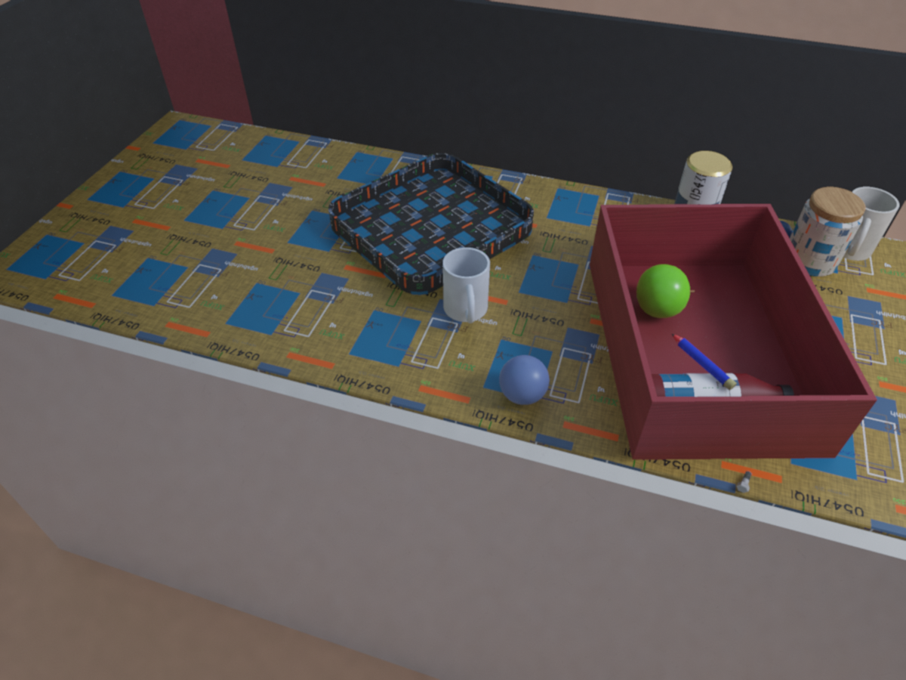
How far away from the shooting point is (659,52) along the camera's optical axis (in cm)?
139.0

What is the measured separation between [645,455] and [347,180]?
0.77m

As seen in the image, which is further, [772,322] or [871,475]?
[772,322]

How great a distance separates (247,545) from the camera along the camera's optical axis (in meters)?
1.12

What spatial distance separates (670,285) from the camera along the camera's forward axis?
0.99m

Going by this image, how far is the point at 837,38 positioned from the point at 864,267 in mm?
2724

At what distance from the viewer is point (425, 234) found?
118.9cm

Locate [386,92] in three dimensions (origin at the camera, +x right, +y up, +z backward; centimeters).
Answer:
(-16.0, 59.2, -164.8)

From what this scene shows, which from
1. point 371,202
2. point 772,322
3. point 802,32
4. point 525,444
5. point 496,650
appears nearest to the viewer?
point 525,444

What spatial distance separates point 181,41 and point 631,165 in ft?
4.90

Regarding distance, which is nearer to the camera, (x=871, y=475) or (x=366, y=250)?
(x=871, y=475)

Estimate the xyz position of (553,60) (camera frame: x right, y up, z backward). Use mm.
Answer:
(213, 597, -1468)

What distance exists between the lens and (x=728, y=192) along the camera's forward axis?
1.56 m

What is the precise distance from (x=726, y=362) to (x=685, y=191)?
0.34 metres

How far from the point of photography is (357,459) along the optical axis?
81.1 centimetres

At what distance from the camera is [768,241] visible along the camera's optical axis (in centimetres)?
104.6

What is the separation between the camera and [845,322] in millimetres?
1048
